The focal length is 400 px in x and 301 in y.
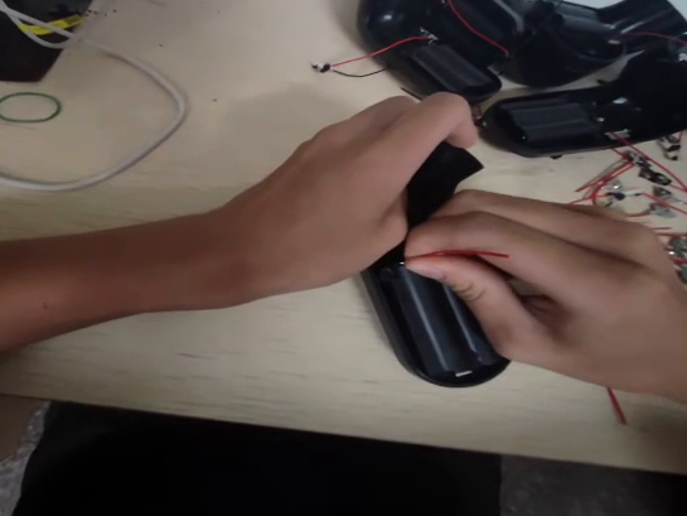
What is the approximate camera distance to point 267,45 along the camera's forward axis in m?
0.25

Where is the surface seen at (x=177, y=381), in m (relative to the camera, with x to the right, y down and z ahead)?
(-0.066, 0.064, 0.166)

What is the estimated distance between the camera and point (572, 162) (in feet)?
0.92

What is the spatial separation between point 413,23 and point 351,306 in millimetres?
271

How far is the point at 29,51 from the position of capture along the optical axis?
0.622ft

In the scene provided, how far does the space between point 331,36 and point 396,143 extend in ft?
0.72

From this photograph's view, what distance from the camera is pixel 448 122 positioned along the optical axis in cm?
14.2

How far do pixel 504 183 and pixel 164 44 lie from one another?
254 mm

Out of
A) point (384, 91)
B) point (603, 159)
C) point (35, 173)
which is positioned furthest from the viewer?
point (603, 159)

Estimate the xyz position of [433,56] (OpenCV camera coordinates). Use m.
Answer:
(0.062, -0.175, 0.244)

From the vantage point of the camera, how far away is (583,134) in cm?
25.8

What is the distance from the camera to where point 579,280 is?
131 mm

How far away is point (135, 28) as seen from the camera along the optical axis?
217 millimetres

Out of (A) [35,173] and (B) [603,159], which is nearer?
(A) [35,173]

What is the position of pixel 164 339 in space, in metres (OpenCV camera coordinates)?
(-0.074, 0.045, 0.168)

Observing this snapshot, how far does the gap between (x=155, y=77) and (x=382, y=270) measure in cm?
20.5

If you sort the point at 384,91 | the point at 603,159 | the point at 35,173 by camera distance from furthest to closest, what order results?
the point at 603,159 → the point at 384,91 → the point at 35,173

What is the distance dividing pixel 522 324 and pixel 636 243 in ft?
0.17

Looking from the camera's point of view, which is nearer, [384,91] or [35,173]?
[35,173]

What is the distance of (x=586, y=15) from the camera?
296 millimetres

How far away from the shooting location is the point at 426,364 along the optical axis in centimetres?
18.2

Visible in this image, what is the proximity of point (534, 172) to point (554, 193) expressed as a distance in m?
0.02
